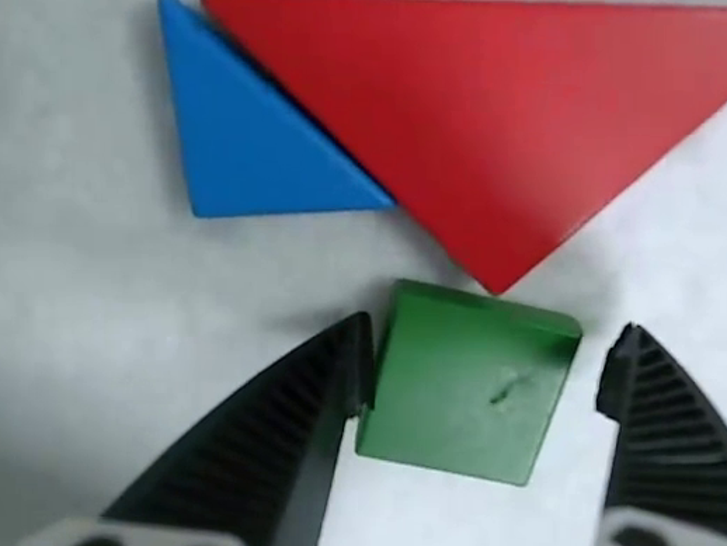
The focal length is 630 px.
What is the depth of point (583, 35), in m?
0.10
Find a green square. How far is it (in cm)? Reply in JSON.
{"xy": [466, 403], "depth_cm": 12.0}
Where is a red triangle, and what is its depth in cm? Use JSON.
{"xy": [515, 117], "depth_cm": 10.4}
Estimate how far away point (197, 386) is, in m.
0.13
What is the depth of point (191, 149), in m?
0.10
